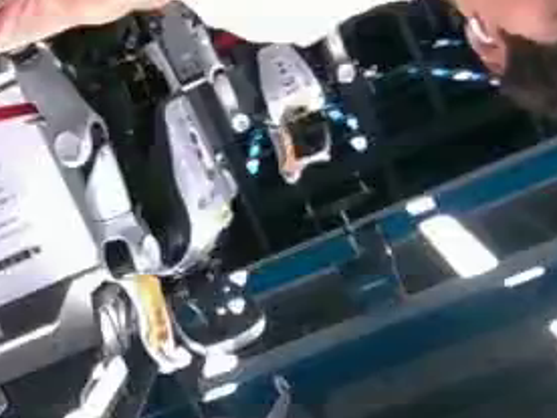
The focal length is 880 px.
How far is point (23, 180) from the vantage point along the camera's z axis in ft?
20.58

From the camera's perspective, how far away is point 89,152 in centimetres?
182.5

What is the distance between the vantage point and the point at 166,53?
219.0 cm

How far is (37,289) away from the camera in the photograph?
6.26 metres

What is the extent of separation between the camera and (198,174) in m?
2.05
